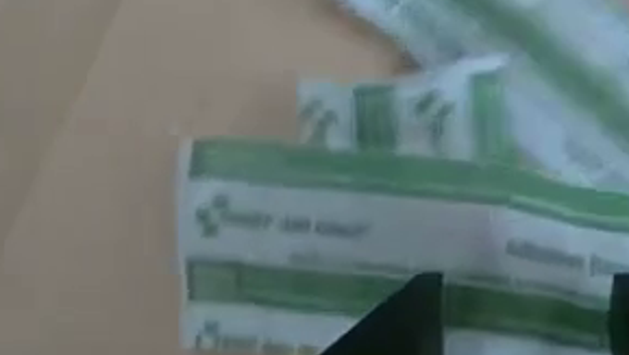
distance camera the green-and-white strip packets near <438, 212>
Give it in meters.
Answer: approx. 0.115 meters
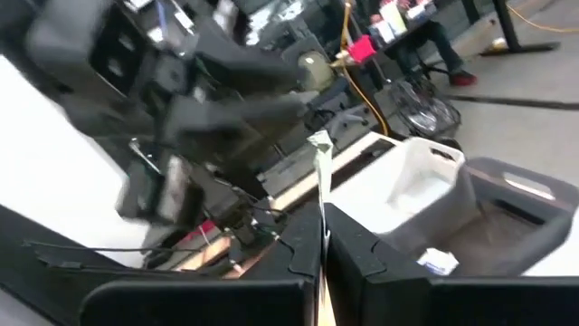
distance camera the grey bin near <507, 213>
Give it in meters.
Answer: approx. 0.364 meters
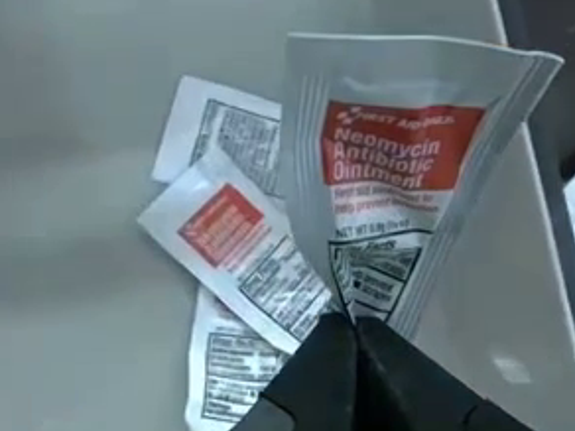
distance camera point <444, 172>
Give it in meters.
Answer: approx. 0.104 meters
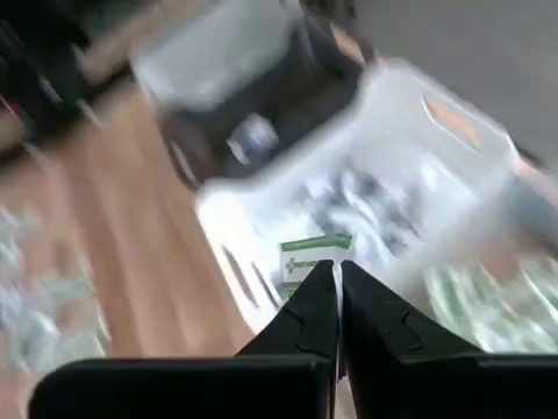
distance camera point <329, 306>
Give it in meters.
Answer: approx. 0.075 meters
